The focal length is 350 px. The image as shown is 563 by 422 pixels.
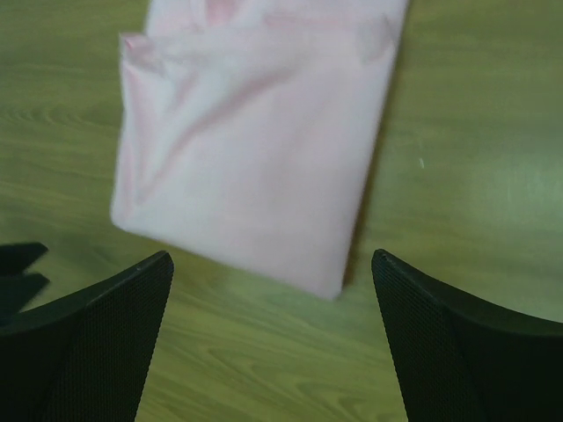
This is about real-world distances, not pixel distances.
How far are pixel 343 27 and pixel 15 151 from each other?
442 mm

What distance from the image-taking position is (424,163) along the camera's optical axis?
0.24 m

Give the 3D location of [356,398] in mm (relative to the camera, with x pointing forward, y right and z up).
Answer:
(262, 56, -142)

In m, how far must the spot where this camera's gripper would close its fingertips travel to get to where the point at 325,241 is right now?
0.12

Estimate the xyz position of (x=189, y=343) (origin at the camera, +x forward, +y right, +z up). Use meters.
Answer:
(0.331, -0.091, -0.126)

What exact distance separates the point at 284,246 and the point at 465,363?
0.675 feet

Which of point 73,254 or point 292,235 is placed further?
point 73,254

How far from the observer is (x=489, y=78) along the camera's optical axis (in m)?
0.22

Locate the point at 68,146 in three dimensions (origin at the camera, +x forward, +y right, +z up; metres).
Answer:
(0.398, -0.251, 0.077)

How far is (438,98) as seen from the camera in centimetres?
23.0

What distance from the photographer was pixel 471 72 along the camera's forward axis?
0.726 ft

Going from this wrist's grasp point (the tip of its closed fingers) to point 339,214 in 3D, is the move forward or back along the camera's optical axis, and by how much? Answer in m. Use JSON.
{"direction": "forward", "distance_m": 0.110}

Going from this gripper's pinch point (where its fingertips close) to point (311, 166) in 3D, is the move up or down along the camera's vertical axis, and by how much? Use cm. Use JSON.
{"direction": "up", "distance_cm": 5.6}

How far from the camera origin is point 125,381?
105mm

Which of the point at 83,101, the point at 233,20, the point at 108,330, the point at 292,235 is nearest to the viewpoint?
the point at 108,330

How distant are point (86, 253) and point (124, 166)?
121 millimetres

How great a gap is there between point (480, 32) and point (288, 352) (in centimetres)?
27.1

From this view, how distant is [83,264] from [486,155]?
0.41 m

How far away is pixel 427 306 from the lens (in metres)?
0.09

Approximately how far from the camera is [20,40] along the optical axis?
431mm

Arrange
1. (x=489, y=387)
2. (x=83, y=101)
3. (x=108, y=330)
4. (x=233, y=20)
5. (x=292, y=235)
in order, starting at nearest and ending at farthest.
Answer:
(x=489, y=387)
(x=108, y=330)
(x=292, y=235)
(x=233, y=20)
(x=83, y=101)

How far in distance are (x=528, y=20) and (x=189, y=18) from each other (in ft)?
0.88

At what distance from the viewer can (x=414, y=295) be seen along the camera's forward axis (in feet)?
0.33

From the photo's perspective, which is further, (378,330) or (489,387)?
(378,330)

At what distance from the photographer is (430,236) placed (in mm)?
236

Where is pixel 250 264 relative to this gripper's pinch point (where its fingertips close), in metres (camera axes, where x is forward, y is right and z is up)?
(0.134, -0.022, -0.022)

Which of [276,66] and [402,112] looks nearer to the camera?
[402,112]
